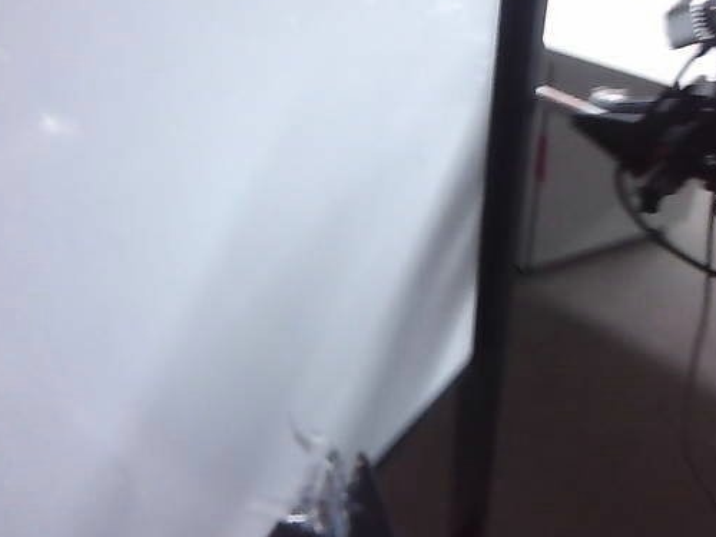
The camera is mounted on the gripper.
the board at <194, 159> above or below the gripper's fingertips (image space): Above.
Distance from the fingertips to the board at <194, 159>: 0.189 m.
